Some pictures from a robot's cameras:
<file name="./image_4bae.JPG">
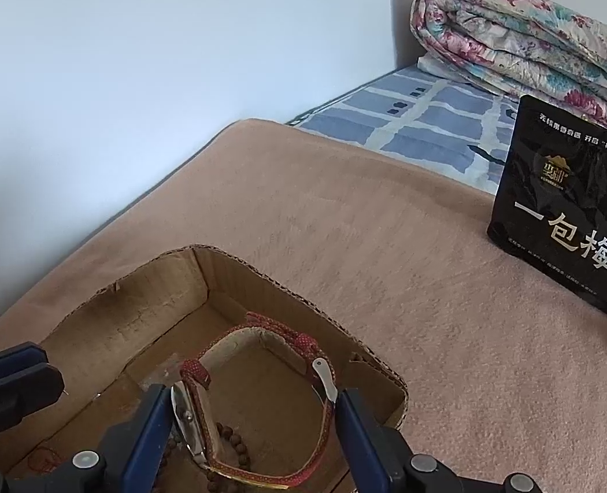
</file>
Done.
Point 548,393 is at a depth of 20.2 cm.
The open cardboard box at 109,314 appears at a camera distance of 19.4 cm.
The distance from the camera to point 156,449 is 8.4 cm.
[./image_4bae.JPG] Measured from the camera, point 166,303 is 22.5 cm away.
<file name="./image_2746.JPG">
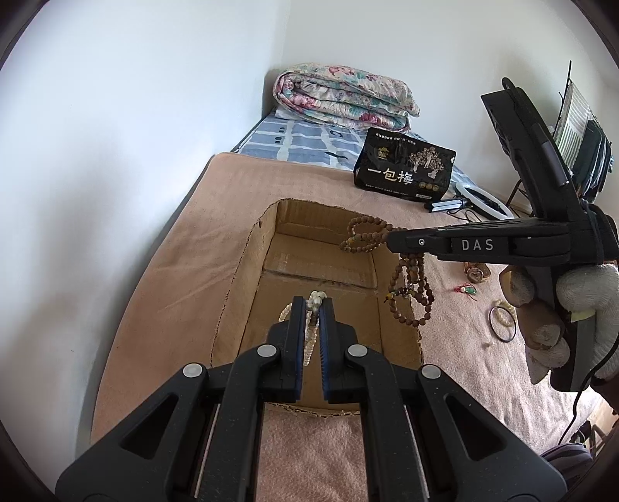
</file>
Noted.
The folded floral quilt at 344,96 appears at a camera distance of 97.7 cm.
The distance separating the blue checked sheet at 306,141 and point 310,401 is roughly 79.4 cm.
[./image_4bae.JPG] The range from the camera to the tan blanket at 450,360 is 22.7 cm.
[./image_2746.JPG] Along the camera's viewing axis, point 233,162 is 51.3 cm out.
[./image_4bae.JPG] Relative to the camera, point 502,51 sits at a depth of 70.3 cm.
